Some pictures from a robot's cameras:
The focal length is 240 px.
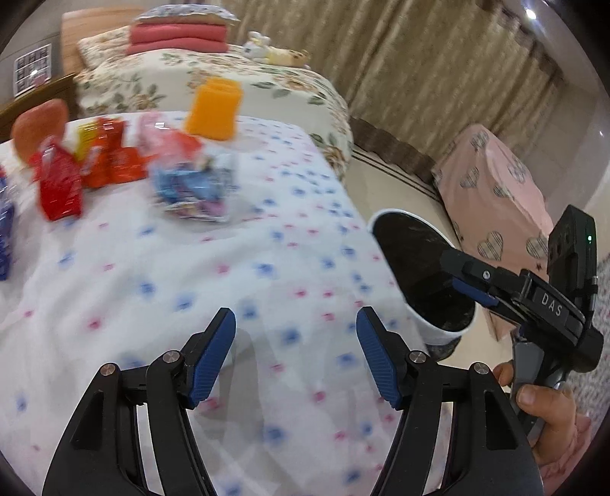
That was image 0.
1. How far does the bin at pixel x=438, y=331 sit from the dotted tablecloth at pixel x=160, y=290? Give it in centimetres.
Somewhere around 25.0 centimetres.
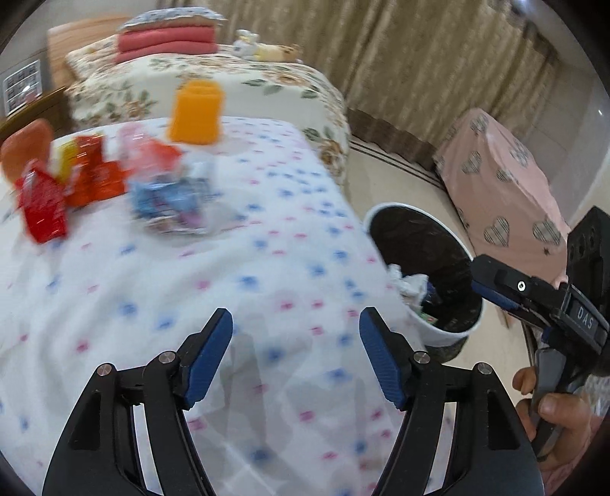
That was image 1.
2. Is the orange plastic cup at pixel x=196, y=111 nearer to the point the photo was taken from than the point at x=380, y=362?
No.
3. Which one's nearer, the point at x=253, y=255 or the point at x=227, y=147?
The point at x=253, y=255, it seems.
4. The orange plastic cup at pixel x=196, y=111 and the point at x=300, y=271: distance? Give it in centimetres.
Around 21.2 centimetres.
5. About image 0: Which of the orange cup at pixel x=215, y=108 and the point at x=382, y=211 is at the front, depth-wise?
The orange cup at pixel x=215, y=108.
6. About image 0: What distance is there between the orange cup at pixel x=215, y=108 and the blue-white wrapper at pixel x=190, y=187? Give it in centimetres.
approx 13.9 centimetres
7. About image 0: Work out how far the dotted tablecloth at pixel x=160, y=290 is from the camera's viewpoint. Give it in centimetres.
Estimated at 12.8 centimetres.
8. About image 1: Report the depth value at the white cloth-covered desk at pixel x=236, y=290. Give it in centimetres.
The camera is 14.7 centimetres from the white cloth-covered desk at pixel x=236, y=290.
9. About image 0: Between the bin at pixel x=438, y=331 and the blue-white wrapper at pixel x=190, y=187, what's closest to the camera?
The blue-white wrapper is the nearer one.
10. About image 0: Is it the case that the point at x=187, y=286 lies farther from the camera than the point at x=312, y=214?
No.
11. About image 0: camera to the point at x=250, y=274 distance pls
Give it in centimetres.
That's 15.8 centimetres.
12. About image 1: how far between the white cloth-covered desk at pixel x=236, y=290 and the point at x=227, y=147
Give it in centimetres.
Looks like 19.0 centimetres.
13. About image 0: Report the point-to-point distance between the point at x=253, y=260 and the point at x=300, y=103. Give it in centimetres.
76.1 centimetres or so.
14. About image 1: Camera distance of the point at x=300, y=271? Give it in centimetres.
16.9 centimetres, roughly.
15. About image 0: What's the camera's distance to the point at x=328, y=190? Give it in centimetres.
I'd say 25.4 centimetres.
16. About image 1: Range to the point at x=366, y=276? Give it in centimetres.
Roughly 18.1 centimetres.
